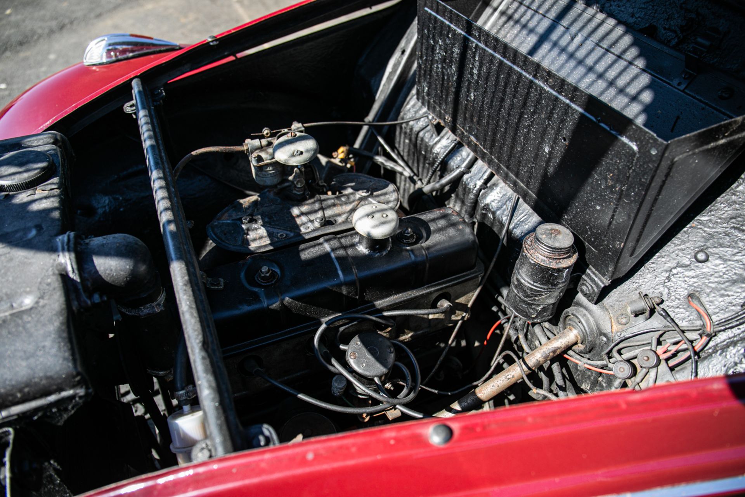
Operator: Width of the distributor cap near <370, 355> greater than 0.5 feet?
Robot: no
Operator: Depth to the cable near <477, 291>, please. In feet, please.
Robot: 4.2
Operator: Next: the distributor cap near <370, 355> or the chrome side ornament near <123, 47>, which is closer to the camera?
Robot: distributor cap
